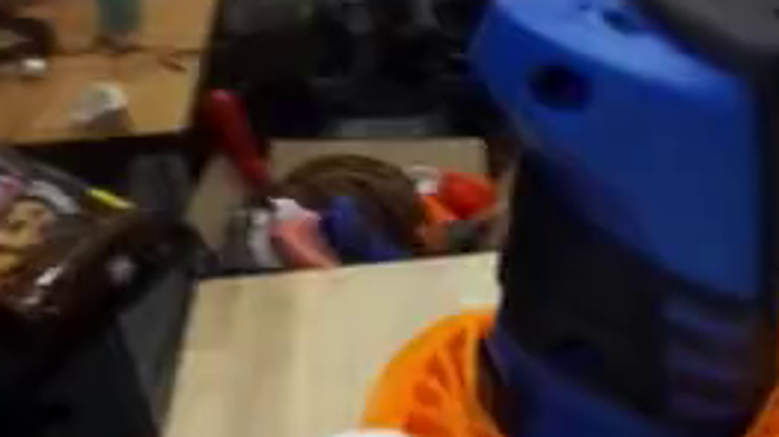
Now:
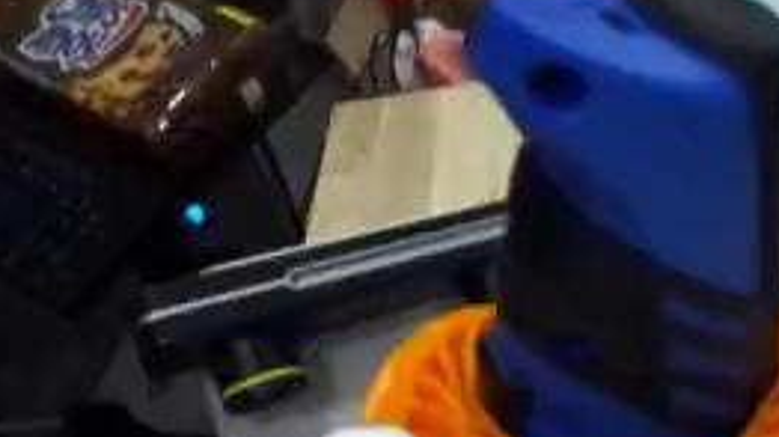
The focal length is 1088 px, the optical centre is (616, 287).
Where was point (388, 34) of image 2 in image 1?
[244, 211]
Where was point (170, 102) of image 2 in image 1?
[41, 278]
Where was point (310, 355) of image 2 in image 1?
out of view
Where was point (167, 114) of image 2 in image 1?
[38, 289]
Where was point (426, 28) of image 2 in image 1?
[282, 206]
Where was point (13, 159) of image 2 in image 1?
out of view
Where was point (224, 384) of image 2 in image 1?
out of view
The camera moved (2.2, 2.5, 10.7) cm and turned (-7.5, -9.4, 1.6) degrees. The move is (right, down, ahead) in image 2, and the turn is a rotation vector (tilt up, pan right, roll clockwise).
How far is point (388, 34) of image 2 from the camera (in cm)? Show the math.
Match in image 1: (244, 211)
Lens distortion: small
Corrected for the turn = (244, 211) rotated by (7.5, 9.4, -1.6) degrees = (426, 79)
Disparity in y = 79 − 34 = 45 px
Pixels from centre = 79 − 287 = -208 px
Depth = (focal length × move down − pixels from centre × move ahead) / disparity = (1088 × 2.5 − (-208) × 10.7) / 45 = (2720 − (-2225.6)) / 45 = 4945.6 / 45 = 109.9 cm
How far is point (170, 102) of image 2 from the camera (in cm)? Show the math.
Match in image 1: (41, 278)
Lens distortion: small
Corrected for the turn = (41, 278) rotated by (7.5, 9.4, -1.6) degrees = (247, 153)
Disparity in x = 247 − 170 = 77 px
Pixels from centre = 247 − 616 = -369 px
Depth = (focal length × move right − pixels from centre × move ahead) / disparity = (1088 × 2.2 − (-369) × 10.7) / 77 = (2393.6 − (-3948.3)) / 77 = 6341.9 / 77 = 82.4 cm
